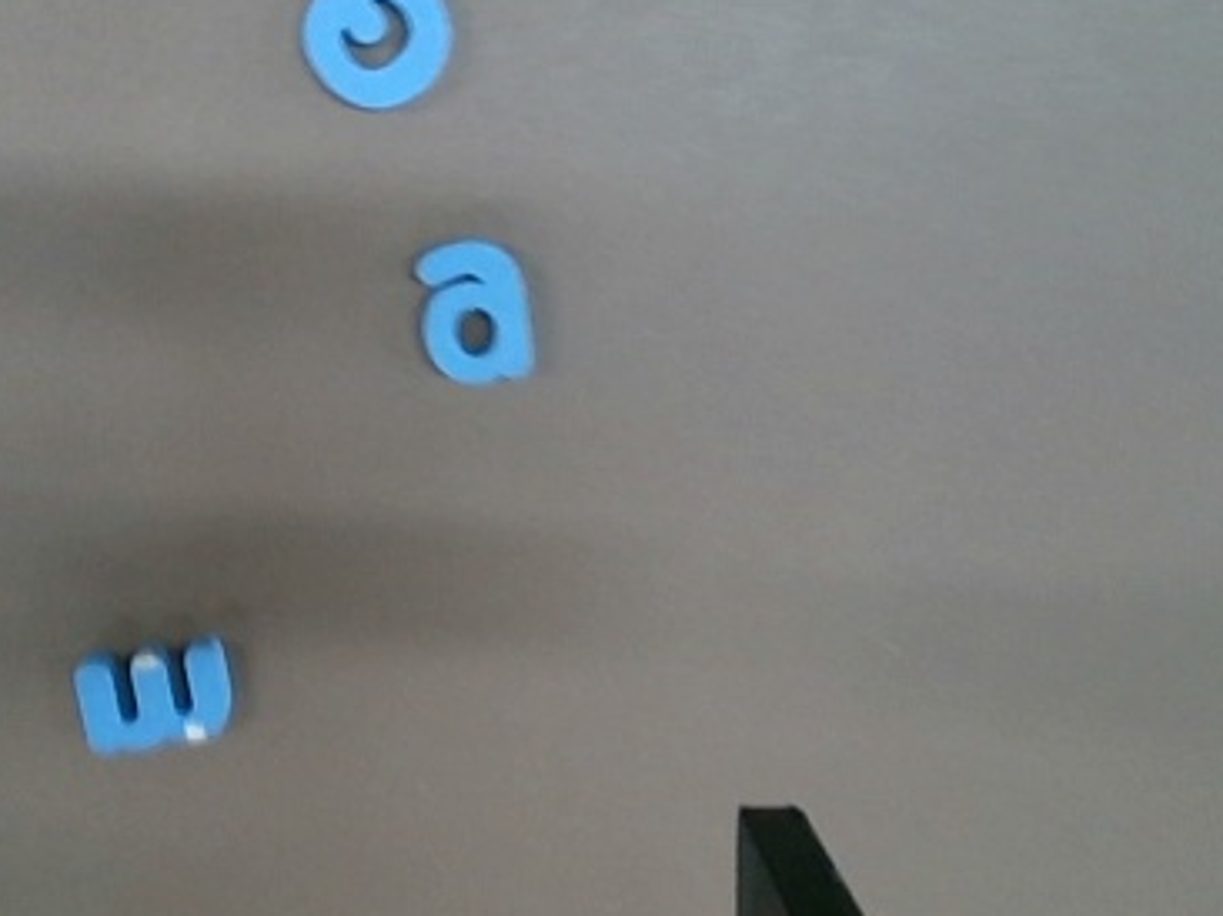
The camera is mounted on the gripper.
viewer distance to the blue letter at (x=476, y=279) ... 0.299 m
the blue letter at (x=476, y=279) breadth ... 0.024 m
